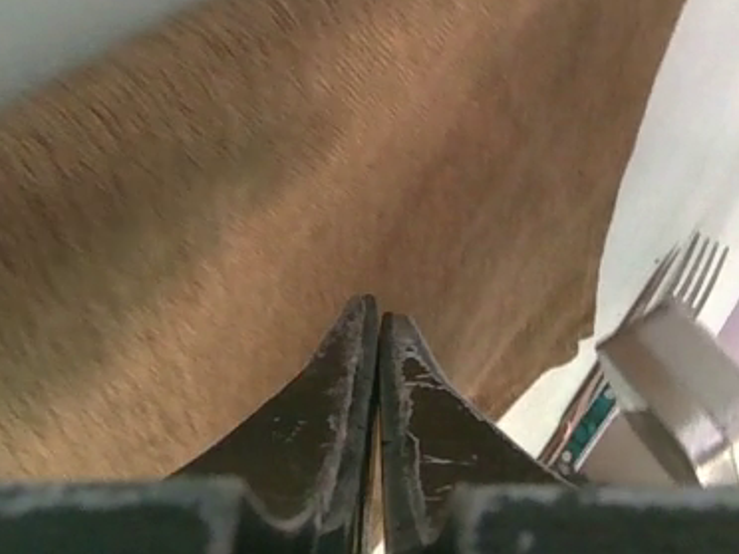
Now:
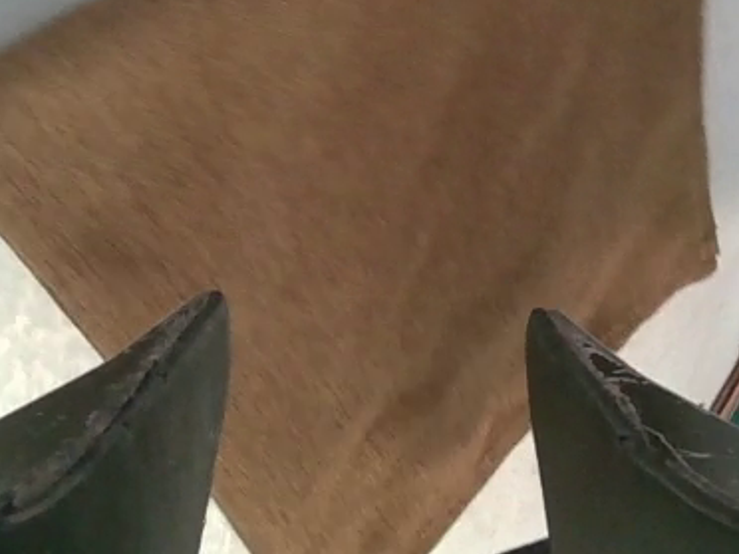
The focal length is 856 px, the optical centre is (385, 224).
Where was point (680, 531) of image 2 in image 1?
on the gripper
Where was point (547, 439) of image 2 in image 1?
on the gripper
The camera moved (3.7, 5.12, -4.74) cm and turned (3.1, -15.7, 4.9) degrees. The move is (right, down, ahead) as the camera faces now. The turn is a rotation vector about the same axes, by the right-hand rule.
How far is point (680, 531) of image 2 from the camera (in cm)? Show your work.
Same point in image 1: it moves with the camera, so can't triangulate
Depth ≈ 7.2 cm
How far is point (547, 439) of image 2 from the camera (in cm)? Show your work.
Same point in image 1: it moves with the camera, so can't triangulate
Depth ≈ 12.8 cm
